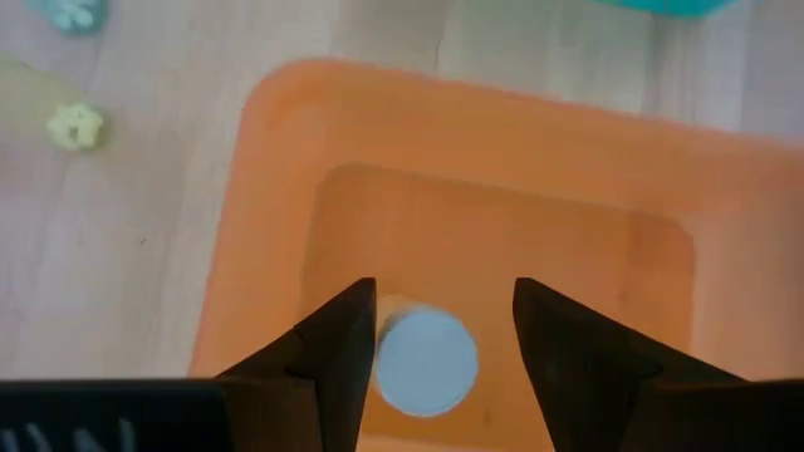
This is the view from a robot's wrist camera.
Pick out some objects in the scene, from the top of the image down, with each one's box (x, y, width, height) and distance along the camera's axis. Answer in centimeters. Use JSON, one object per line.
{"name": "pale yellow toy", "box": [0, 53, 106, 99], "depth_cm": 16.8}
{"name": "orange plastic bin", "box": [191, 60, 613, 391], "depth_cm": 17.5}
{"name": "light blue toy", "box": [374, 308, 105, 110], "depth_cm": 9.4}

